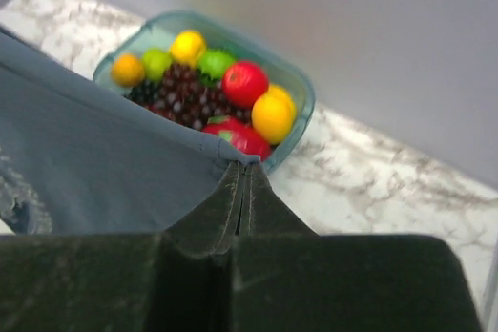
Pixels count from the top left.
The red fruit at [244, 80] is how far from the camera (cm)? Just the number.
61.3
narrower than 3.8 cm, the red fruit at [244, 80]? Reply YES or NO.
NO.
